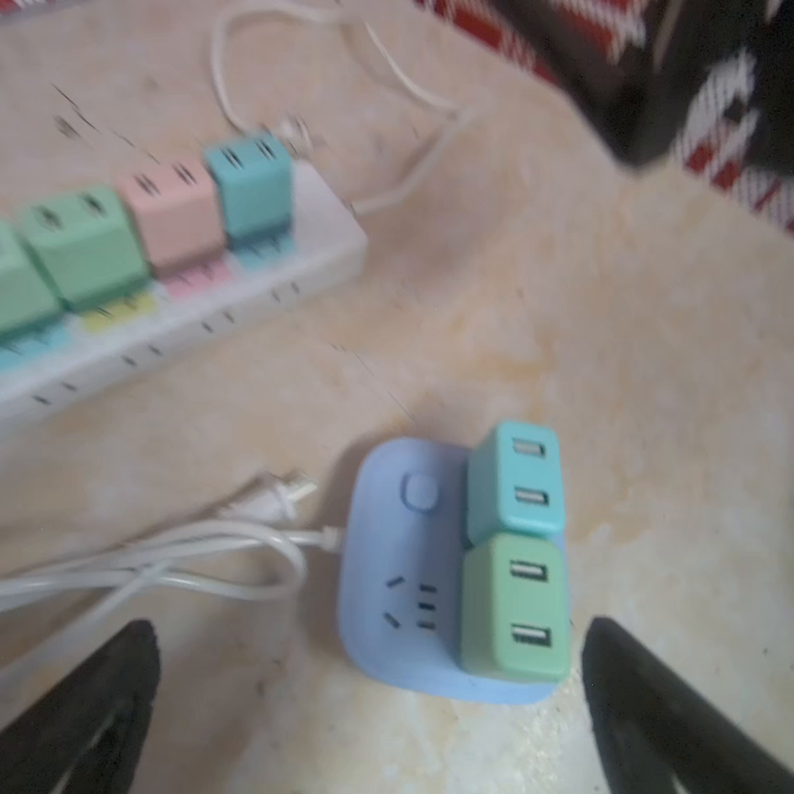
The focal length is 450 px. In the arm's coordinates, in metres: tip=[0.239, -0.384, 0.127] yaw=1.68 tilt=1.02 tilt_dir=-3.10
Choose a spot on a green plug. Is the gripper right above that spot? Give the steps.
Green plug: pixel (515, 605)
Where the gripper would land: (338, 668)
Gap right in the image ≈ 0.053 m
Gap up in the image ≈ 0.013 m
Image right, in the arm's axes = (cos(yaw), sin(yaw)) = (cos(1.68), sin(1.68)) = (-0.109, 0.994)
Image up, in the arm's axes = (-sin(yaw), cos(yaw)) = (-0.994, -0.109)
Move = gap right * image right + gap up * image up = 0.053 * (-0.109, 0.994) + 0.013 * (-0.994, -0.109) = (-0.019, 0.051) m
Target = tip + move = (0.239, -0.384) + (-0.019, 0.051) = (0.220, -0.333) m
Length of the move = sqrt((-0.019)^2 + 0.051^2) = 0.054 m
Lined up (within 0.02 m)? 0.054 >= 0.02, so no
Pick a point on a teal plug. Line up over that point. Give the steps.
Teal plug: pixel (515, 481)
Where the gripper would land: (338, 668)
Gap right in the image ≈ 0.059 m
Gap up in the image ≈ 0.052 m
Image right, in the arm's axes = (cos(yaw), sin(yaw)) = (cos(1.68), sin(1.68)) = (-0.109, 0.994)
Image up, in the arm's axes = (-sin(yaw), cos(yaw)) = (-0.994, -0.109)
Move = gap right * image right + gap up * image up = 0.059 * (-0.109, 0.994) + 0.052 * (-0.994, -0.109) = (-0.058, 0.053) m
Target = tip + move = (0.239, -0.384) + (-0.058, 0.053) = (0.181, -0.331) m
Length of the move = sqrt((-0.058)^2 + 0.053^2) = 0.079 m
Lined up to begin with (within 0.02 m)? 0.079 >= 0.02, so no
